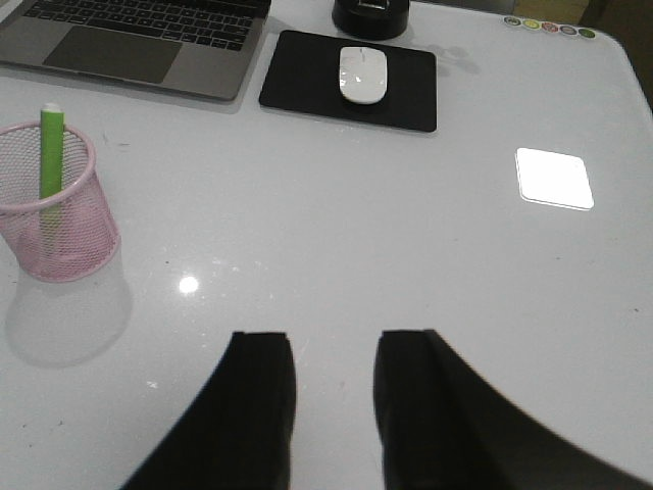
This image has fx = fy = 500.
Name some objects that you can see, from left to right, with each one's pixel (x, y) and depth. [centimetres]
- green marker: [52, 125], 36.8 cm
- pink mesh cup: [69, 234], 38.3 cm
- gray laptop: [196, 47], 62.1 cm
- black mouse pad: [302, 76], 62.2 cm
- white computer mouse: [362, 70], 60.3 cm

